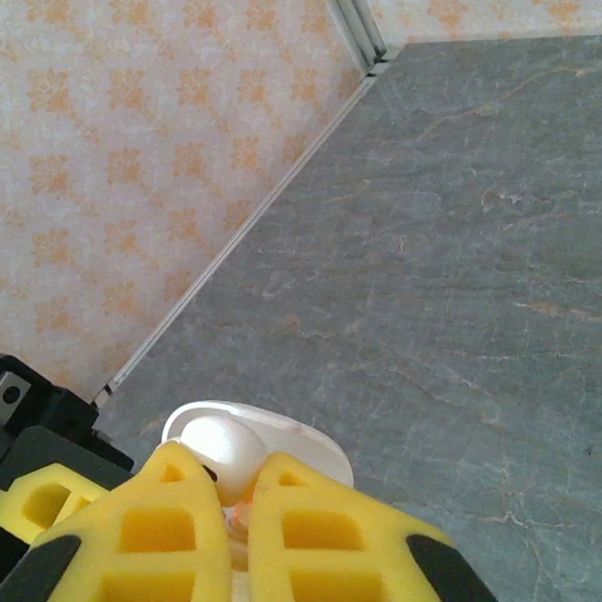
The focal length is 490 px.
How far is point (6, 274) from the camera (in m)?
0.616
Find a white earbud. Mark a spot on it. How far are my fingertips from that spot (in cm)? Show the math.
Where the fingertips would meet: pixel (242, 481), depth ≈ 9.3 cm
White earbud: pixel (228, 448), depth ≈ 8.4 cm
Forward = object depth − fingertip depth = 8.4 − 9.3 = -0.9 cm
Right of the fingertips ≈ -0.2 cm
Down from the fingertips ≈ -0.9 cm
Total distance = √(forward² + right² + down²) = √((-0.9)² + (-0.2)² + (-0.9)²) = 1.3 cm
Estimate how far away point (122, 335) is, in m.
0.736
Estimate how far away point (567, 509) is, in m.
0.310
